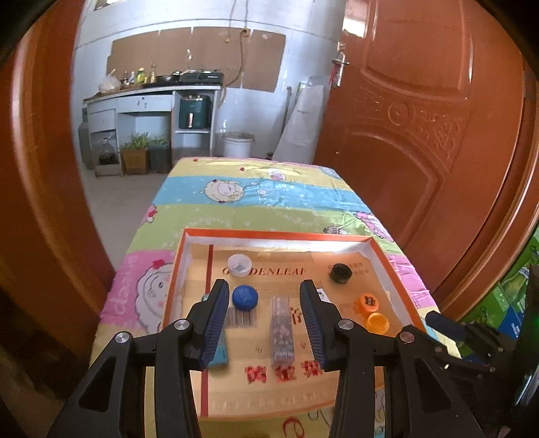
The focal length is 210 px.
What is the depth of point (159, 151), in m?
1.455
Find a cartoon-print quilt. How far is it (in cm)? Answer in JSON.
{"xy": [253, 193], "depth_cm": 43.6}
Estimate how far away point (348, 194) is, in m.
0.521
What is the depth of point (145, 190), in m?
1.357
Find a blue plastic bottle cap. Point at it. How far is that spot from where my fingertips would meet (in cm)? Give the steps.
Where the fingertips would meet: at (265, 284), depth ≈ 13.1 cm
Blue plastic bottle cap: at (244, 295), depth ≈ 22.2 cm
Ahead = object depth − fingertip depth = 22.2 − 13.1 = 9.1 cm
Right of the fingertips ≈ -2.4 cm
Down from the fingertips ≈ 3.7 cm
Straight-line distance = √(ahead² + right² + down²) = √(9.1² + (-2.4)² + 3.7²) = 10.1 cm
